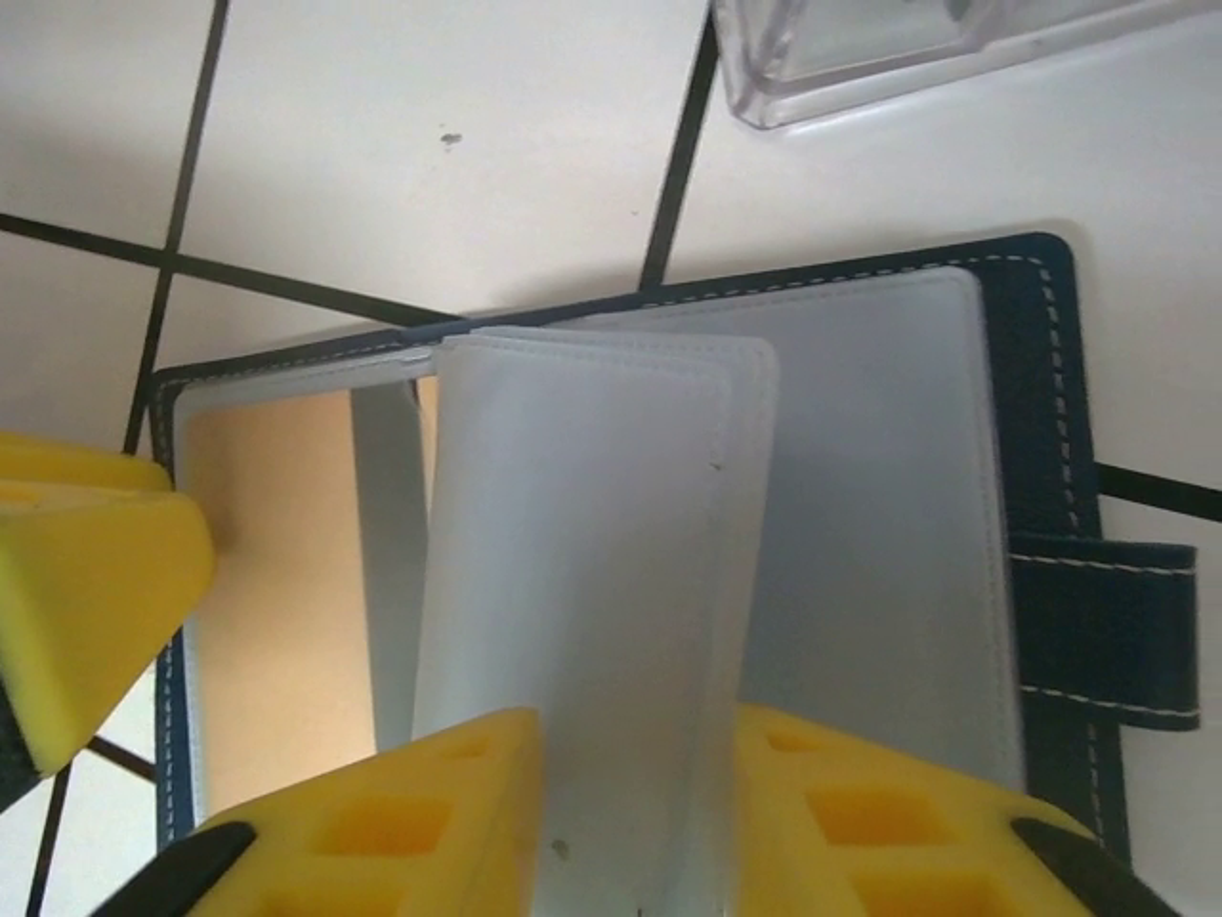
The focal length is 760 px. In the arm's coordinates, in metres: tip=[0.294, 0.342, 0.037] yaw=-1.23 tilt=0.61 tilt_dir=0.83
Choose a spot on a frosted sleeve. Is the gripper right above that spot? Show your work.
Frosted sleeve: pixel (592, 554)
Going straight down, the gripper lands at: (636, 736)
Offset right in the image ≈ -0.005 m
Offset up in the image ≈ 0.023 m
Image right, in the arm's axes = (cos(yaw), sin(yaw)) = (cos(-1.23), sin(-1.23)) = (0.334, -0.942)
Image up, in the arm's axes = (-sin(yaw), cos(yaw)) = (0.942, 0.334)
Move = offset right × image right + offset up × image up = -0.005 × (0.334, -0.942) + 0.023 × (0.942, 0.334) = (0.020, 0.012) m
Goal = tip + move = (0.294, 0.342) + (0.020, 0.012) = (0.314, 0.354) m
Length of the move = √(0.020² + 0.012²) = 0.023 m
Lined up (within 0.02 m)? 0.023 ≥ 0.02, so no
